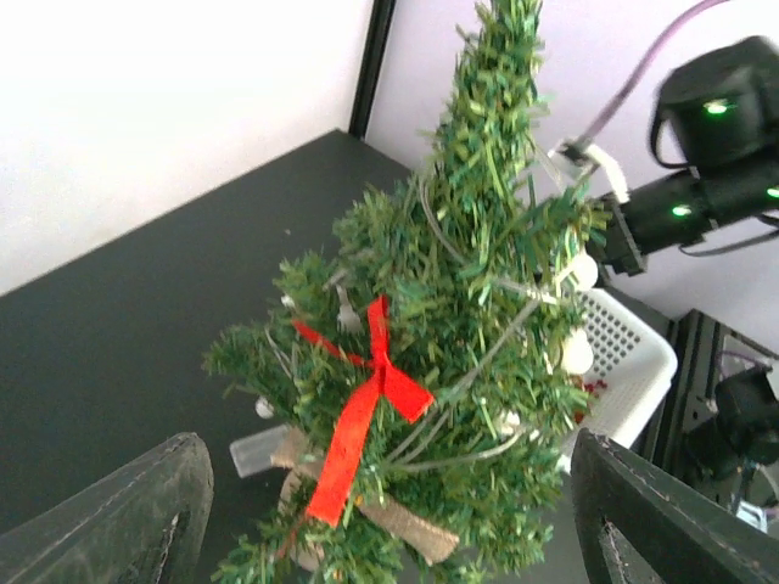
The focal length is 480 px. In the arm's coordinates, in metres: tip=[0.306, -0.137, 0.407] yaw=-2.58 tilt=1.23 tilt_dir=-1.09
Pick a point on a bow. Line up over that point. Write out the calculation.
Bow: at (366, 415)
Going straight down, the gripper lands: below the picture
Error right in the picture ≈ 0.005 m
Error up in the picture ≈ 0.053 m
Picture right, in the arm's axes = (cos(yaw), sin(yaw)) = (cos(-2.58), sin(-2.58)) = (-0.846, -0.533)
Picture up, in the arm's axes = (-sin(yaw), cos(yaw)) = (0.533, -0.846)
Move = error right × picture right + error up × picture up = 0.005 × (-0.846, -0.533) + 0.053 × (0.533, -0.846) = (0.024, -0.048) m
Target = tip + move = (0.306, -0.137) + (0.024, -0.048) = (0.330, -0.185) m
Distance to move = √(0.024² + (-0.048)²) = 0.054 m
Lined up to begin with (within 0.02 m)? 0.054 ≥ 0.02, so no
